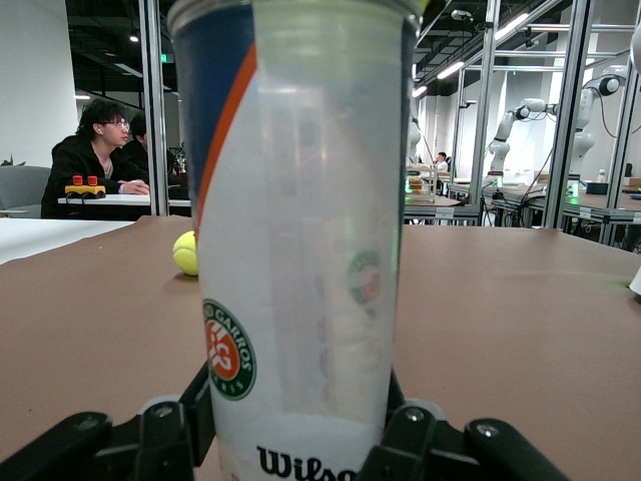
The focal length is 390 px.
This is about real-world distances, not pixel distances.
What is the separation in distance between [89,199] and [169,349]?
5.514 ft

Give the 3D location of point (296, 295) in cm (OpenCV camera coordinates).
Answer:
(-0.7, 1.3, 10.2)

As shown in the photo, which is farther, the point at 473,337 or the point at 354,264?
the point at 473,337

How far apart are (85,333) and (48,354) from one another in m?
0.04

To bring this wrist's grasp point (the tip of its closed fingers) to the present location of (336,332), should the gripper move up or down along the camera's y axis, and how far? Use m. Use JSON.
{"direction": "up", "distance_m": 0.039}

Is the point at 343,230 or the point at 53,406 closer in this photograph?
the point at 343,230

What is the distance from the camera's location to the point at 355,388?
0.11 metres

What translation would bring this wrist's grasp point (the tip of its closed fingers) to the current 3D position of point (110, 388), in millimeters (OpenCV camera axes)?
(-155, 49, 134)

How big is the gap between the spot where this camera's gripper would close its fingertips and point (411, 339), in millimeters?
253

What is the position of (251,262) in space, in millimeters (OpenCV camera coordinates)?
(-19, 4, 102)

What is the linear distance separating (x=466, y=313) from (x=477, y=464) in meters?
0.39

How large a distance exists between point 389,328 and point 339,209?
4.1 cm

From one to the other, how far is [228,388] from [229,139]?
7.1 cm

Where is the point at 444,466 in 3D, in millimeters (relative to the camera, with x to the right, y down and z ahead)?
(32, 60, 104)

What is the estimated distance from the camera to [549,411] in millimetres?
281

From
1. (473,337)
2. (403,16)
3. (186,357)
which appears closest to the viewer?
(403,16)

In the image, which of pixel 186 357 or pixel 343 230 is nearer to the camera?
pixel 343 230

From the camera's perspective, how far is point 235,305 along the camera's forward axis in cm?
10.7

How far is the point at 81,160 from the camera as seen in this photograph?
6.540ft

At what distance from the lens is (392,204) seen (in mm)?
106

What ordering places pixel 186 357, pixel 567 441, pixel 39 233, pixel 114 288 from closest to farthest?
pixel 567 441 → pixel 186 357 → pixel 114 288 → pixel 39 233

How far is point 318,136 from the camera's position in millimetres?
93

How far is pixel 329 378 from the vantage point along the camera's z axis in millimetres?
108

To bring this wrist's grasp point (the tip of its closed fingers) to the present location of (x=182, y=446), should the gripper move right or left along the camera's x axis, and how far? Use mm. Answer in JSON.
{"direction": "left", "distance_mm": 23}

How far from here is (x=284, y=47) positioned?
0.09 metres

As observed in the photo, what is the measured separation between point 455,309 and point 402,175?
409 millimetres

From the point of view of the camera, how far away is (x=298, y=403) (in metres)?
0.11
